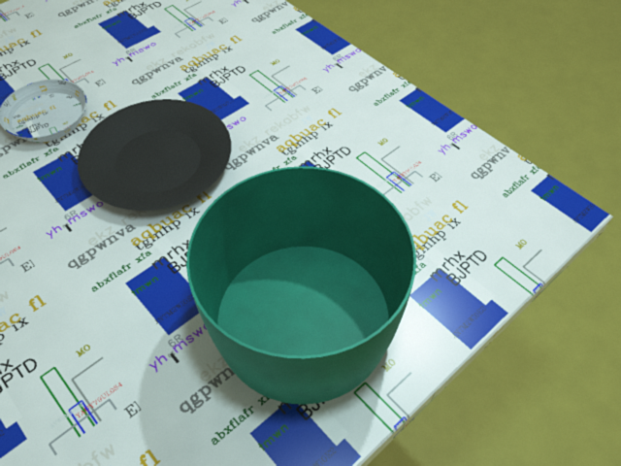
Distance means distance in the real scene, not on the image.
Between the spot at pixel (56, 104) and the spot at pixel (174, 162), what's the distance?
Roughly 18.6 centimeters
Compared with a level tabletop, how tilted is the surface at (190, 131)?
Roughly 24°
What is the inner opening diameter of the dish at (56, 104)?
Roughly 9.9 centimeters
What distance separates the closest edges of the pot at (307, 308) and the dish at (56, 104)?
Roughly 28.0 centimeters
